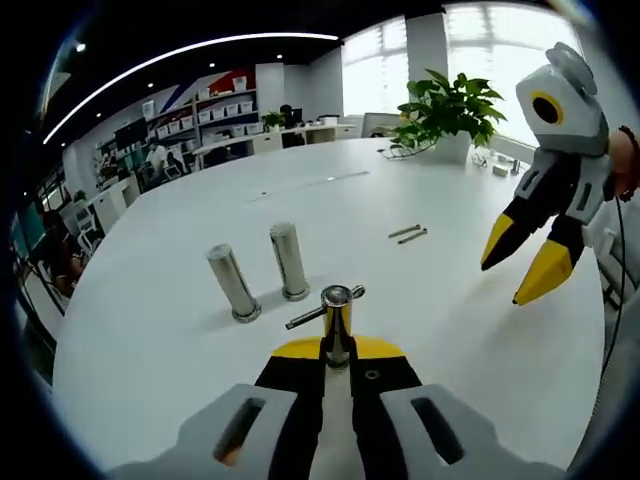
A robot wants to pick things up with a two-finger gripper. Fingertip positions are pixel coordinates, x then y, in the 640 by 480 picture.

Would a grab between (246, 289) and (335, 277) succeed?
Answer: No

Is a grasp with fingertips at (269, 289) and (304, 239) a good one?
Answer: Yes

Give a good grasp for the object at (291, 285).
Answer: [[264, 267], [314, 256]]

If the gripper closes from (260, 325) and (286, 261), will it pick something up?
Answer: No

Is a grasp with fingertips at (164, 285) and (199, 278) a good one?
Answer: No

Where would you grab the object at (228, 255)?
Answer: [[223, 301], [242, 266]]

